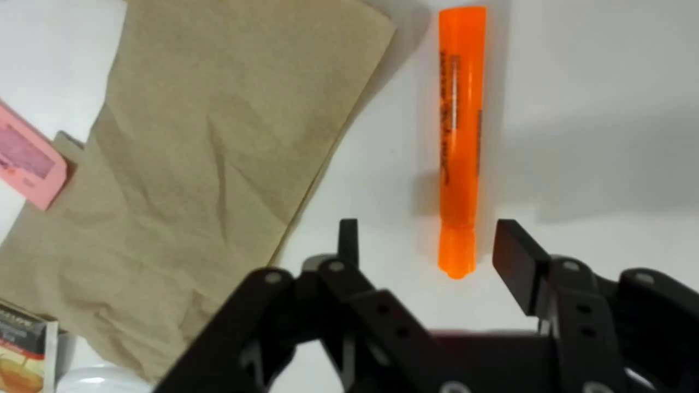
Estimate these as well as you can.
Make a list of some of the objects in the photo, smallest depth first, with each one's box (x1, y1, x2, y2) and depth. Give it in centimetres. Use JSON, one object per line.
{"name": "orange highlighter", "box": [439, 7, 487, 279], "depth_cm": 15.0}
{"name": "brown paper bag", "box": [0, 0, 393, 380], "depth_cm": 18.3}
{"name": "pink eraser", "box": [0, 102, 67, 210], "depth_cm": 20.0}
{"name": "small food box", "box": [0, 300, 58, 393], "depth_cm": 22.8}

